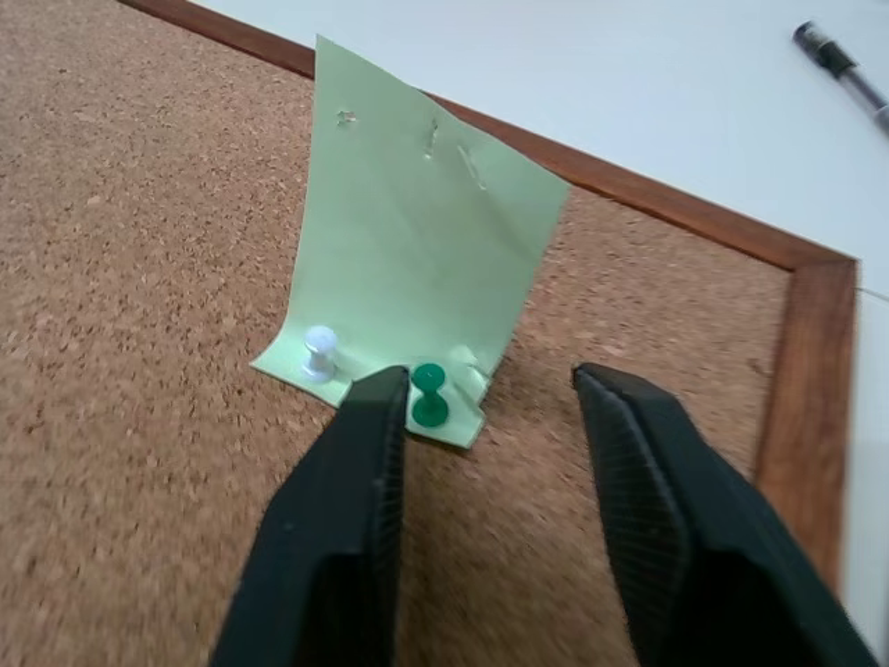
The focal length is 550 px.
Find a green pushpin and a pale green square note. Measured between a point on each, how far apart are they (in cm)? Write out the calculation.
Green pushpin: at (428, 393), depth ≈ 11.3 cm
Pale green square note: at (417, 250), depth ≈ 11.0 cm
Offset across the image ≈ 2.9 cm
Depth offset = 11.3 - 11.0 = 0.3 cm
Distance = √(offset across the image² + depth offset²) = √(2.9² + 0.3²) = 2.9 cm
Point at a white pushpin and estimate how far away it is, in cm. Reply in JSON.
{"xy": [320, 352], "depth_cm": 11.3}
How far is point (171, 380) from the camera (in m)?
0.115
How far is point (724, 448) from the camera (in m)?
0.119
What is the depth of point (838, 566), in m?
0.103
